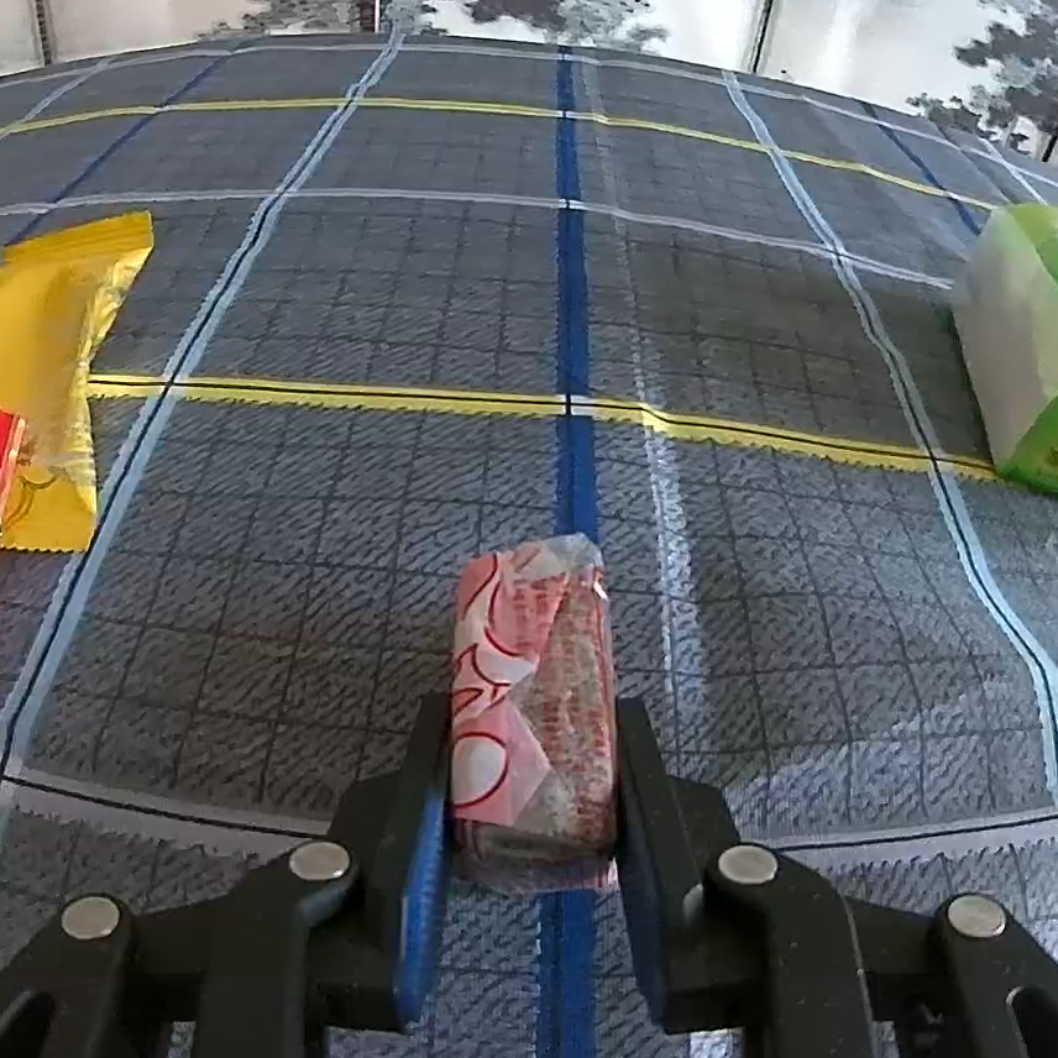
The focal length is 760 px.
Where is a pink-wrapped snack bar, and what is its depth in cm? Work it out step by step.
Location: (533, 629)
Opposite edges: (450, 714), (612, 711)
Size in pixels = sqrt((612 - 450)^2 + (714 - 711)^2) = 162 px
True size: about 2.2 cm
Distance from the camera = focal length * true size / size in pixels = 760 * 2.2 / 162 = 10.3 cm
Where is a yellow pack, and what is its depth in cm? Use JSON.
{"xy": [19, 321], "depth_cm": 15.8}
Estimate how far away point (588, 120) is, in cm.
32.4
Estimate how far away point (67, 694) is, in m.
0.12
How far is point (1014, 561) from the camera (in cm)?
16.7
